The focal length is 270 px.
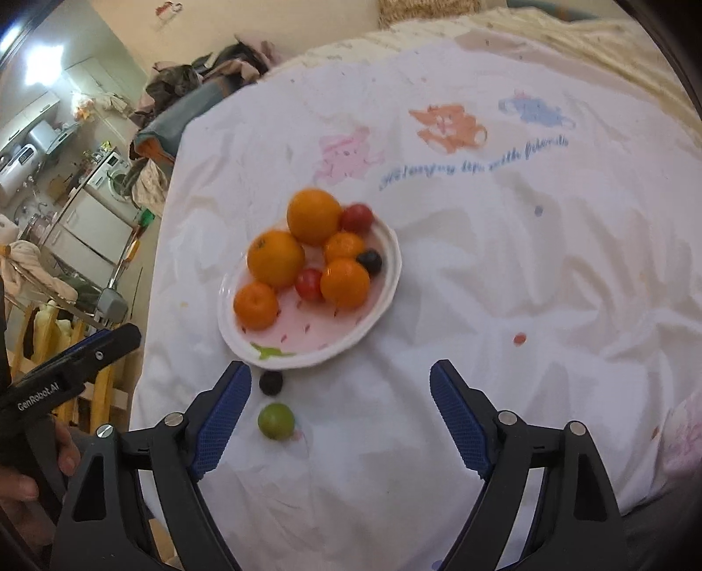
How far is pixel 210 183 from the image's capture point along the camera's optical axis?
432 mm

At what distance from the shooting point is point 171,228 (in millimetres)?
420

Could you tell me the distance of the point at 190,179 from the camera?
43.8cm

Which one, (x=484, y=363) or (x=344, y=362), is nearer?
(x=484, y=363)

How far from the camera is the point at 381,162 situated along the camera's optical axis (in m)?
0.33

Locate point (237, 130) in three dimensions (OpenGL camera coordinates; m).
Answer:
(-0.245, 0.385, -0.526)

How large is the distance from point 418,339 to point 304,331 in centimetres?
10.7

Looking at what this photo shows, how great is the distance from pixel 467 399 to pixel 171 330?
33.0cm

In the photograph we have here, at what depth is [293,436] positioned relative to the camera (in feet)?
0.65

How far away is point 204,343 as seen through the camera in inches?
10.87

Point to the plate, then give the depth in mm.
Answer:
(322, 334), 243 mm

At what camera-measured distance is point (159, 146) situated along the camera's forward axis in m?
0.41

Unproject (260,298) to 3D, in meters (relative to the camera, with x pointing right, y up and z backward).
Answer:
(-0.077, -0.006, -0.252)

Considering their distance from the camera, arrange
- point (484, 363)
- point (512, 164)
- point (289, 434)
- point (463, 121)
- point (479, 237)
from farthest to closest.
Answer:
point (463, 121)
point (512, 164)
point (479, 237)
point (289, 434)
point (484, 363)

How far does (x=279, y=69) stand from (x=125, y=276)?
2.02 metres

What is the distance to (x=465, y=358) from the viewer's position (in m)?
0.17

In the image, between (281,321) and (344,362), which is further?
(281,321)

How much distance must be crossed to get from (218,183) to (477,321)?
1.515ft
